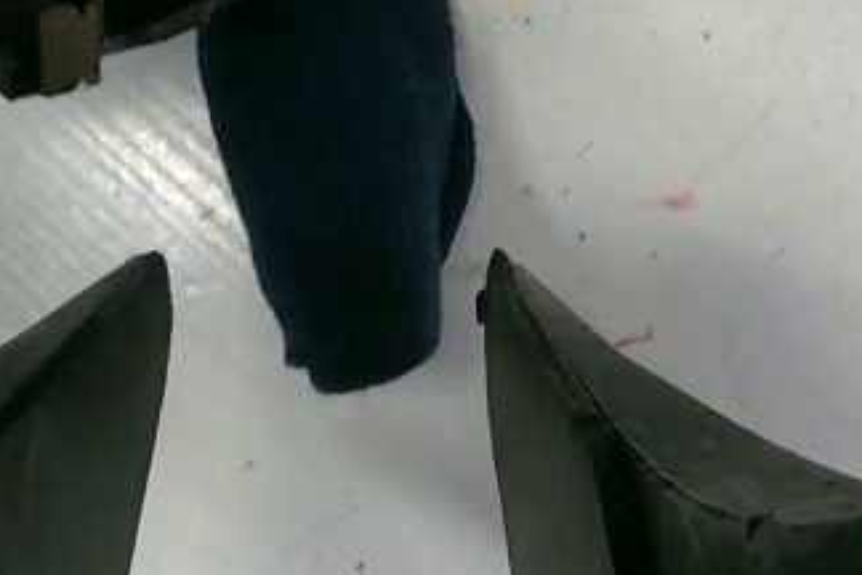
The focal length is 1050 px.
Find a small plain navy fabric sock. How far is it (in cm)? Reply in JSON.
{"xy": [349, 163], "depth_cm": 17.5}
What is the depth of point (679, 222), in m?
0.191
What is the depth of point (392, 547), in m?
0.204
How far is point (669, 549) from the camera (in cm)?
6.2
